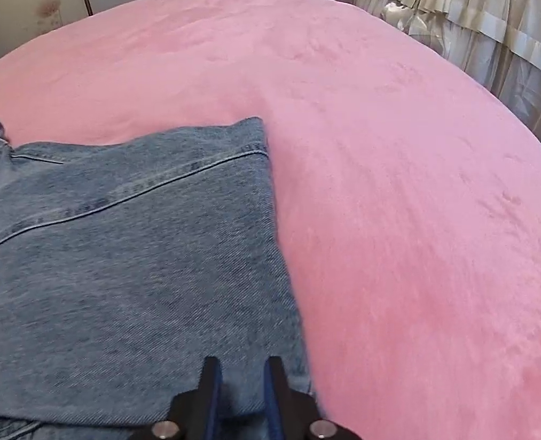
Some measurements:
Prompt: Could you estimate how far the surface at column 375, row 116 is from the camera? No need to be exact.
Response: 26 centimetres

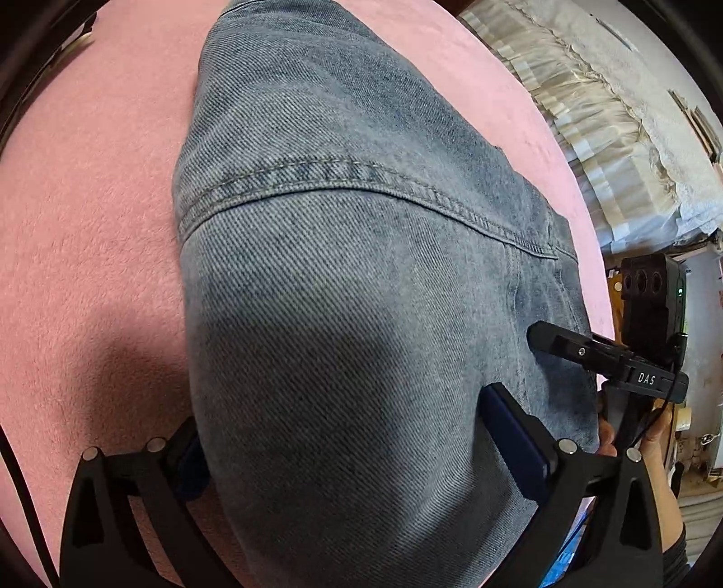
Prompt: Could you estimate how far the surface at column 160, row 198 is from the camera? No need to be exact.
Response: 10 centimetres

